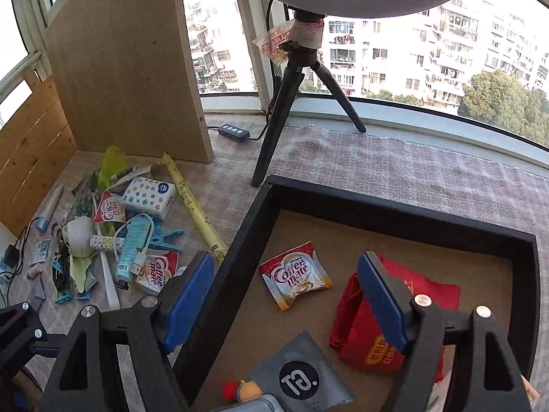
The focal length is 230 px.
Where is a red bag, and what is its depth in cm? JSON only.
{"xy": [353, 322], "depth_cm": 17.4}
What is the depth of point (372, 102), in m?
0.37
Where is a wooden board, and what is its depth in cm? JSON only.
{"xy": [125, 52], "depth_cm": 25.9}
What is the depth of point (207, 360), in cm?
17.5
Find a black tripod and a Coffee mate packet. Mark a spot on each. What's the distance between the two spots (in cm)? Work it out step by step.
Black tripod: pixel (281, 121), depth ≈ 26.5 cm
Coffee mate packet: pixel (296, 274), depth ≈ 22.7 cm
Gap in the image plane ≈ 16.8 cm
Depth gap = 26.5 − 22.7 = 3.8 cm
Total distance = √(gap in the image plane² + depth gap²) = √(16.8² + 3.8²) = 17.2 cm
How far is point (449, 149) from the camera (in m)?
0.31
